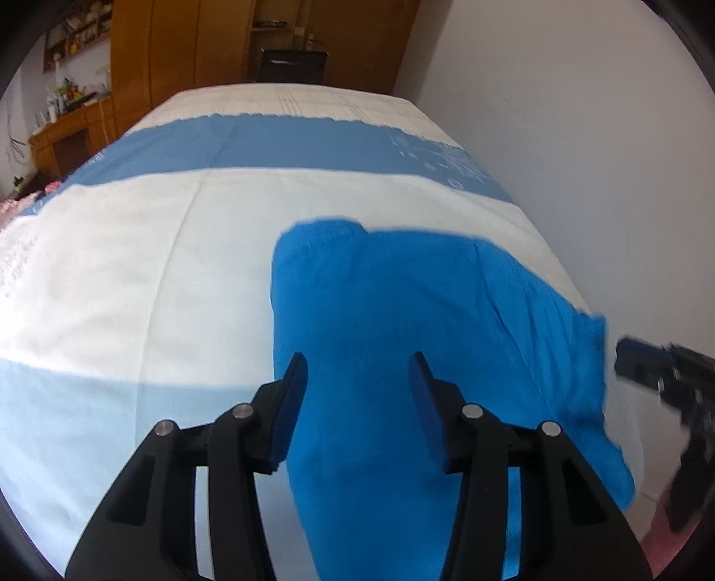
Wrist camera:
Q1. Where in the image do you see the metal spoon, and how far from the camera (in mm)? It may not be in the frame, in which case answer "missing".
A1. missing

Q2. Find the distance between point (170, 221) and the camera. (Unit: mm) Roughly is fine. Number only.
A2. 273

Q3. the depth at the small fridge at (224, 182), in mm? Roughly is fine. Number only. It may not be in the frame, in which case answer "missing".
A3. missing

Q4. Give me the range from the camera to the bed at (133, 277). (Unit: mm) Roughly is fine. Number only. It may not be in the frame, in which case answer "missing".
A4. 214

